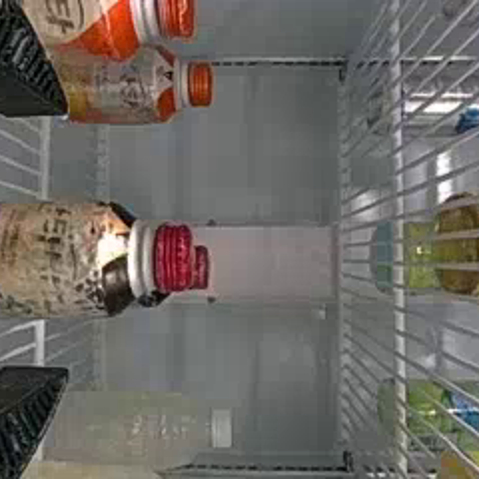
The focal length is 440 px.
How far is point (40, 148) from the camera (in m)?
0.357
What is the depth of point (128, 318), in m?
0.527
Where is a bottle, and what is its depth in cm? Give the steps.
Position in the image: (36, 260)
Edge pixels: (67, 204), (67, 316)
Size in the image = 316 − 204 = 112 px
Actual size ≈ 5.8 cm
Depth = focal length × actual size ÷ size in the image = 440 × 5.8 ÷ 112 = 22.8 cm
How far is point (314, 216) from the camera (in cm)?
52.2
